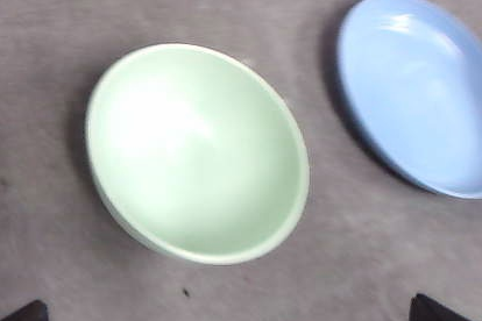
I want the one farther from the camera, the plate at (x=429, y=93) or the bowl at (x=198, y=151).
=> plate
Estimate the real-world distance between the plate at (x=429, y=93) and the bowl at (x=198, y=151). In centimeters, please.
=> 26.1
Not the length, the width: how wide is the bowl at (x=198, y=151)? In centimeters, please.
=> 14.2
